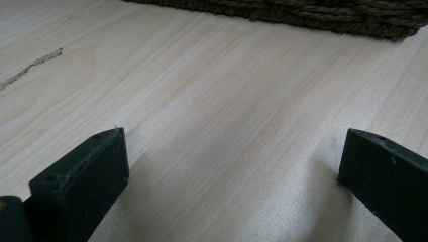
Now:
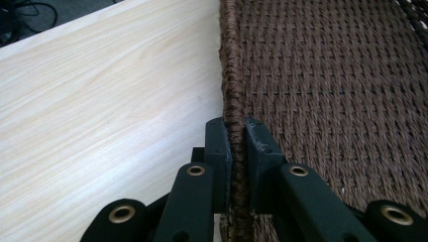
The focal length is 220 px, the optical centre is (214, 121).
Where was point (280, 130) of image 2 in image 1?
out of view
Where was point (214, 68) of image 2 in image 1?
out of view
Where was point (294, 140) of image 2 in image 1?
out of view
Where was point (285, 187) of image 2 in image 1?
on the gripper
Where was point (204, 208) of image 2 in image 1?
on the gripper
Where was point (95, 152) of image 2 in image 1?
out of view
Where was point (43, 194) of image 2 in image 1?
out of view
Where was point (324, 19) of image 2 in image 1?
out of view
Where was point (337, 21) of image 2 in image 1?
out of view
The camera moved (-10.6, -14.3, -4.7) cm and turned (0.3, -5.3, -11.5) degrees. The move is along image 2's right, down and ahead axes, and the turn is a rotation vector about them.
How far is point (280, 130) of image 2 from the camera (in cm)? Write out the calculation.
Same point in image 1: out of view, so can't triangulate
Depth ≈ 20.9 cm
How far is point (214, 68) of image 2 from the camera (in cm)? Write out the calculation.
Same point in image 1: out of view, so can't triangulate
Depth ≈ 25.9 cm
